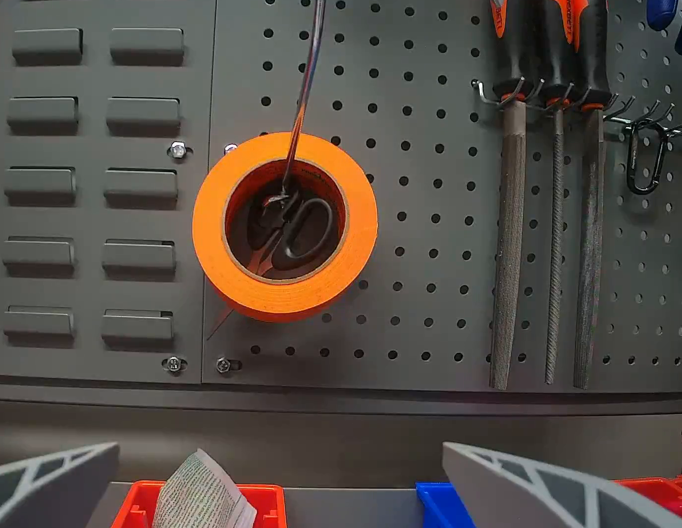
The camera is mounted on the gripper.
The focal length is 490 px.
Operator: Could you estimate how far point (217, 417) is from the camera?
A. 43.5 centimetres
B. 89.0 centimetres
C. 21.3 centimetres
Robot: A
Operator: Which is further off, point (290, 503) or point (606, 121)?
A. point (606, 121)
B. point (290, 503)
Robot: A
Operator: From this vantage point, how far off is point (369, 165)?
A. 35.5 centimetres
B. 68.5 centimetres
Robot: A
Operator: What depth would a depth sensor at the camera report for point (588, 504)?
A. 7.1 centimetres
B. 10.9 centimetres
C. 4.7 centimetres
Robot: A
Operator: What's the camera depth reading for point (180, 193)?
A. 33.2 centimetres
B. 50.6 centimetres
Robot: A
